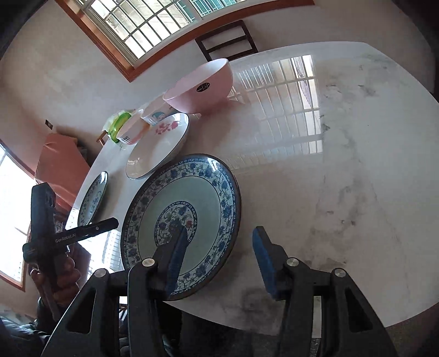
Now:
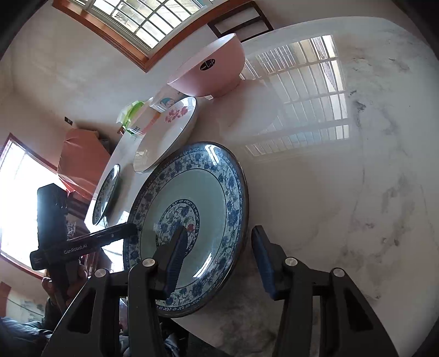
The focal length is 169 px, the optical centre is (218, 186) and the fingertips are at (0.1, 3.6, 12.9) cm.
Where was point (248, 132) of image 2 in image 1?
[234, 146]
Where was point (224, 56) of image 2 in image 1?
[217, 80]
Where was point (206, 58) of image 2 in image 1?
[202, 82]
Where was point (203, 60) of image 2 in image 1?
[199, 83]
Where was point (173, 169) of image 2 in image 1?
[169, 176]
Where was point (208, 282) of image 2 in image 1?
[210, 263]
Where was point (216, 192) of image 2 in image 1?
[210, 193]
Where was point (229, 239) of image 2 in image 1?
[226, 227]
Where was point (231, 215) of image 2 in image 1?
[225, 210]
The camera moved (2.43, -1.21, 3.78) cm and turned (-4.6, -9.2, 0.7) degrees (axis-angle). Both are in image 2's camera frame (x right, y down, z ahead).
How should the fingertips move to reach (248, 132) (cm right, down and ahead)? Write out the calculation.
In image 1: (234, 146)
Lens distortion: small
Without the rotation = (234, 146) rotated by (4.6, 9.2, -0.7) degrees = (262, 130)
Disparity in x = 262 - 248 = 14 px
Pixels from centre = 262 - 218 = 44 px
Depth = (focal length * move right - pixels from centre * move ahead) / disparity = (169 * 2.43 - 44 * 3.78) / 14 = (410.67 - 166.32) / 14 = 244.35 / 14 = 17.5 cm
Right of the camera ≈ 3.2 cm
Down from the camera ≈ -5.9 cm
Offset = (right, down, depth) - fingertips = (3.2, -5.9, 17.5) - (0.1, 3.6, 12.9) = (3.1, -9.5, 4.6) cm
Would the fingertips close on that exact spot? no
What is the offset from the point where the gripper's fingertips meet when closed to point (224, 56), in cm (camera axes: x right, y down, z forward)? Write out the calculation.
In image 1: (217, 80)
Lens distortion: too large to triangulate
Depth ≈ 17.8 cm
Right of the camera ≈ 0.7 cm
Down from the camera ≈ -17.6 cm
Offset = (right, down, depth) - fingertips = (0.7, -17.6, 17.8) - (0.1, 3.6, 12.9) = (0.6, -21.2, 4.9) cm
Would the fingertips close on that exact spot? no
